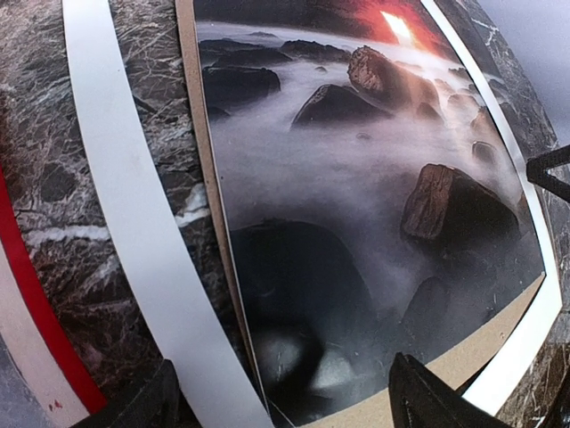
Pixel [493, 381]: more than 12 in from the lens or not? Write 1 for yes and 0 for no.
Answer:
0
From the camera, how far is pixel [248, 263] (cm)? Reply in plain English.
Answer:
Pixel [248, 263] has a depth from the camera of 11.4 cm.
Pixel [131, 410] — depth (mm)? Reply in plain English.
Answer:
The range from the camera to pixel [131, 410] is 60 mm.
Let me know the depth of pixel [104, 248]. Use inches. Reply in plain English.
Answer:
The camera is separated from pixel [104, 248] by 4.0 in.
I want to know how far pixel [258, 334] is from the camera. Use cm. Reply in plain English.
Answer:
The depth of pixel [258, 334] is 11.0 cm.
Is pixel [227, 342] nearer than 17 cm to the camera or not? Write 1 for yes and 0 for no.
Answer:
1
